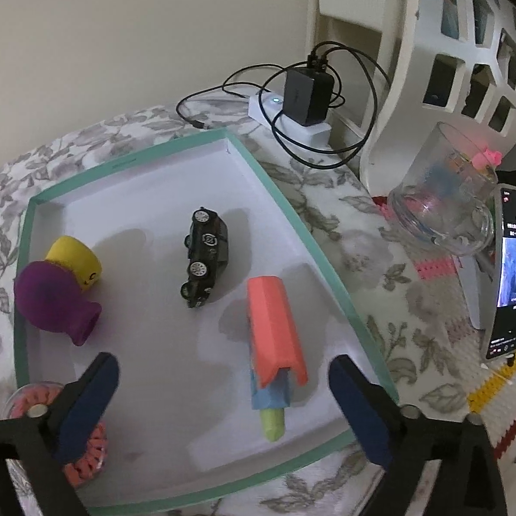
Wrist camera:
To narrow the gap between the orange coil and the black toy car by nudging only the black toy car, which side of the black toy car do you touch, left or right, in the camera's view?

right

If this photo were printed on thin paper and viewed through the back against a light, would the orange coil appear to the right or left of the black toy car?

right

If depth is the z coordinate along the optical axis, pointing away from the lens, is the depth of the orange coil lower than that of the black toy car?

yes

If this picture were rotated 90 degrees clockwise, which of the black toy car or the orange coil would be further left?

the orange coil

Using top-left origin pixel coordinates, which of the orange coil or the black toy car has the minimum vertical coordinate?

the black toy car

